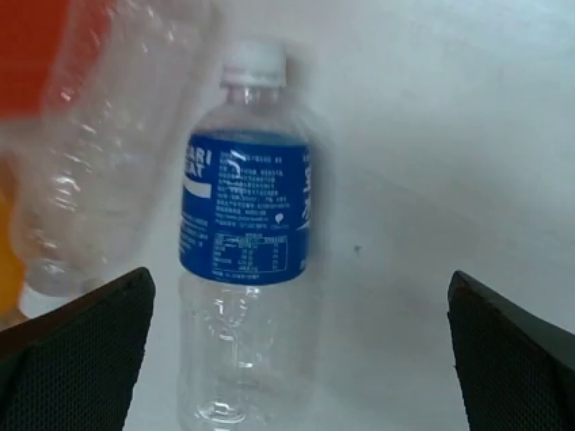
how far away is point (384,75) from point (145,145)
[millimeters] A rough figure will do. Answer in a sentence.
My estimate is 144 mm.
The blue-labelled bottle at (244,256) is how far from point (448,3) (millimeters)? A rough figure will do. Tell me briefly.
Somewhere around 159 mm.
